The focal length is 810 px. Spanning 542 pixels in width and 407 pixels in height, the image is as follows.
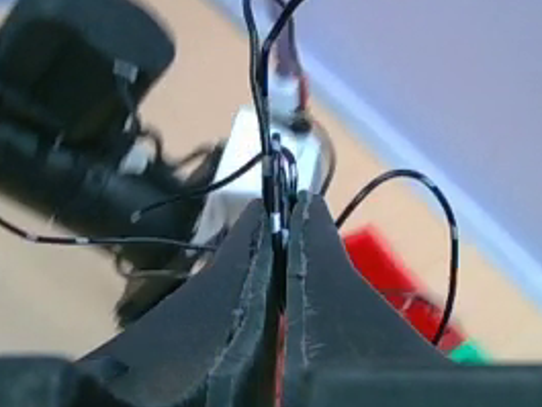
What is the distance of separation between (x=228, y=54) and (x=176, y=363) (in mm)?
790

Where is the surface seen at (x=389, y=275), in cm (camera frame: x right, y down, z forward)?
(9.1, 5.4, 62.4)

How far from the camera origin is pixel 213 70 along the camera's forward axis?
32.48 inches

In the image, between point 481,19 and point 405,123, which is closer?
point 481,19

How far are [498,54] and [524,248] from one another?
18.6 cm

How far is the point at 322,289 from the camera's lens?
0.324 ft

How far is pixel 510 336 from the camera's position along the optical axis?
67.5cm

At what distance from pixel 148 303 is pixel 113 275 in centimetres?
22.3

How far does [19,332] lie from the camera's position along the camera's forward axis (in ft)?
1.93

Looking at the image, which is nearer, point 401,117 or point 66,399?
point 66,399

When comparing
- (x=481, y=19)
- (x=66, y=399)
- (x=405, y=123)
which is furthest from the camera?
(x=405, y=123)

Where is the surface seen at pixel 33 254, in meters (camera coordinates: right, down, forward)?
(-0.180, 0.037, 0.634)

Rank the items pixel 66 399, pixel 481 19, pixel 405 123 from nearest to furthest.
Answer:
pixel 66 399, pixel 481 19, pixel 405 123

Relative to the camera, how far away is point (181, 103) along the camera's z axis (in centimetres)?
78.1

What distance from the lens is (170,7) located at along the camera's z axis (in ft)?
2.90

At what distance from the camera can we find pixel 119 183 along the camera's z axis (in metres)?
0.39

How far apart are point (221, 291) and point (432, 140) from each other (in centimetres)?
75.2

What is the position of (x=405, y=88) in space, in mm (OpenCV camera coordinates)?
(143, -121, 843)

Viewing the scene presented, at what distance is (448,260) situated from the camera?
2.352ft

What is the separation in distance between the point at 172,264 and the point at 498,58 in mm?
452

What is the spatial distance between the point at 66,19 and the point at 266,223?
0.23 meters

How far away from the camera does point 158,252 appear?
40.2 centimetres
